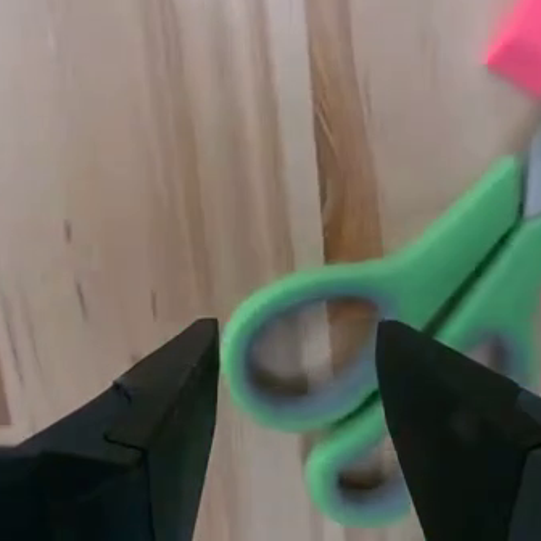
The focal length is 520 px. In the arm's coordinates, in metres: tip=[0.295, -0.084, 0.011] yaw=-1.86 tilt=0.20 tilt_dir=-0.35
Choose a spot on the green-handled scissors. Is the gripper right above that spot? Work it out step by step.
Green-handled scissors: at (417, 306)
Going straight down, the gripper lands at: (297, 314)
Offset right in the picture: about 0.031 m
Offset up in the picture: about 0.002 m
Picture right, in the arm's axes = (cos(yaw), sin(yaw)) = (cos(-1.86), sin(-1.86)) = (-0.285, -0.958)
Picture up, in the arm's axes = (-sin(yaw), cos(yaw)) = (0.958, -0.285)
Move = offset right * picture right + offset up * picture up = 0.031 * (-0.285, -0.958) + 0.002 * (0.958, -0.285) = (-0.007, -0.030) m
Target = tip + move = (0.295, -0.084) + (-0.007, -0.030) = (0.288, -0.114) m
Distance to move = sqrt((-0.007)^2 + (-0.030)^2) = 0.031 m
Lined up (within 0.02 m)? 0.031 >= 0.02, so no
